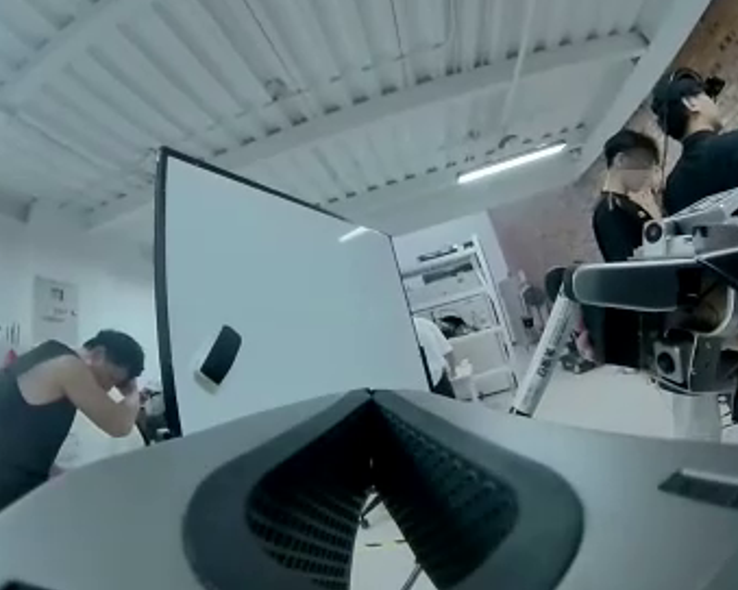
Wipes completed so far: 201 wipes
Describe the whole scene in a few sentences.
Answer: A tilted view of a bright indoor workspace shows a large framed whiteboard with an eraser-like object on it. A person in a sleeveless top leans forward on the left, while two people in dark clothing stand on the right near some robotic-looking equipment. Shelves and another partly hidden person are behind the board, under a ribbed white ceiling.
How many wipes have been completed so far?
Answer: 201 wipes have been completed so far.
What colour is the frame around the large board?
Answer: Black
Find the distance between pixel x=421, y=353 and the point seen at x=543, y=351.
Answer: The point seen at x=543, y=351 lies at a distance from pixel x=421, y=353 of about 1.44 m.
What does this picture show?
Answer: It shows a whiteboard in a workshop-like room with several people around it and mechanical equipment in the foreground.
